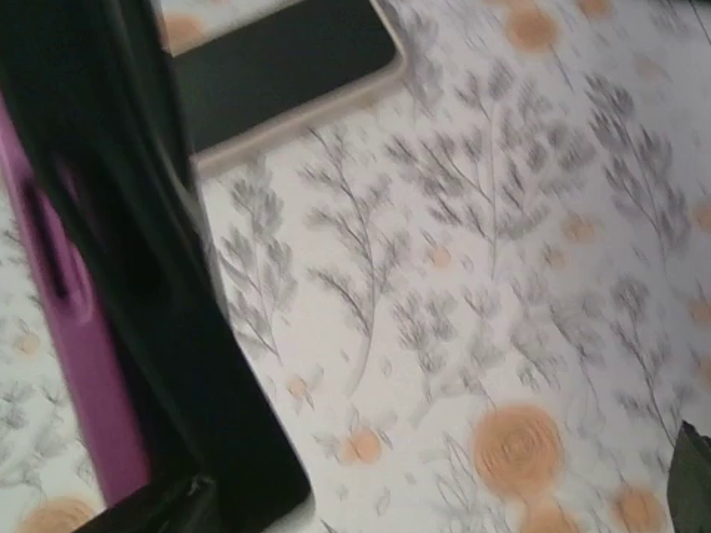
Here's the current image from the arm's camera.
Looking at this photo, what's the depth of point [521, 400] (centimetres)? 27.4
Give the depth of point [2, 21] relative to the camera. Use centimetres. 8.4
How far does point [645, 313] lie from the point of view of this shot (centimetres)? 27.3
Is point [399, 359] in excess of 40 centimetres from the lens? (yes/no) no
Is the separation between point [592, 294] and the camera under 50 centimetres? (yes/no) yes
